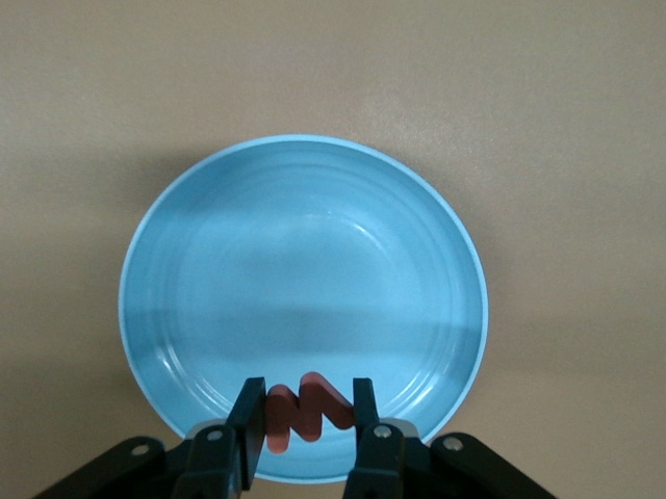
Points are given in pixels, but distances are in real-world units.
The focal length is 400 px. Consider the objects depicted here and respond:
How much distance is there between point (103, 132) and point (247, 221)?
9.4 centimetres

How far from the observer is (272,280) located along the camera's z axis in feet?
0.77

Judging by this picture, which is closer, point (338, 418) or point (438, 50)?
point (338, 418)

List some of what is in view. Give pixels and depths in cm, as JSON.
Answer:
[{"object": "light blue plate", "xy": [302, 261], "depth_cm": 23.2}, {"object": "red letter", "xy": [308, 411], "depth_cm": 15.0}]

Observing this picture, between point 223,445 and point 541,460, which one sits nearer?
point 223,445

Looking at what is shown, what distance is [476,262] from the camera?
0.672 feet

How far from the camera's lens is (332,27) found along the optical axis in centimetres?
21.0

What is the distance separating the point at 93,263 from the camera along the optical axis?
0.24 m

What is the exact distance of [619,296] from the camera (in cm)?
23.5

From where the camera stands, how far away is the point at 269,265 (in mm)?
233

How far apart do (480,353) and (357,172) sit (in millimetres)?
117

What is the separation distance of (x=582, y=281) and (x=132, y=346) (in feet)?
0.85

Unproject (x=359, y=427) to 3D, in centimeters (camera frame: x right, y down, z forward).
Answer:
(0.7, 5.4, 12.4)

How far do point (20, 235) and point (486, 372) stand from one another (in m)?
0.29

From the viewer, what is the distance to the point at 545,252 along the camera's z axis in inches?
9.10

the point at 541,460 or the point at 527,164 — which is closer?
the point at 527,164

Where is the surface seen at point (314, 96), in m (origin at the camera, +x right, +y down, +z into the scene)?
(-0.011, -0.084, 0.217)

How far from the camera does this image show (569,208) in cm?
22.6
